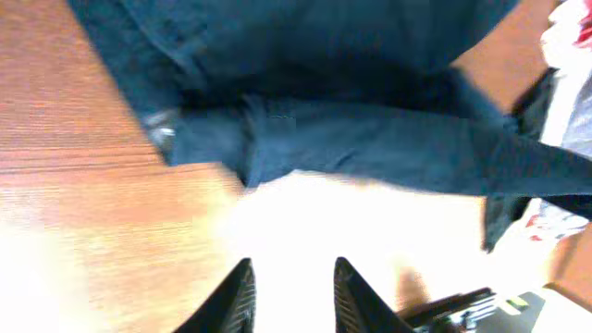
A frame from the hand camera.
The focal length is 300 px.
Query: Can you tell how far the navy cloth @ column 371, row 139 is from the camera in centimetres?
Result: Roughly 28.4 centimetres.
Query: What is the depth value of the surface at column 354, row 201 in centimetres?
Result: Roughly 41.6 centimetres.
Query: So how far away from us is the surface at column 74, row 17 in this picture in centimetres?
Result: Roughly 23.0 centimetres.
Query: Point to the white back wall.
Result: No white back wall in view.
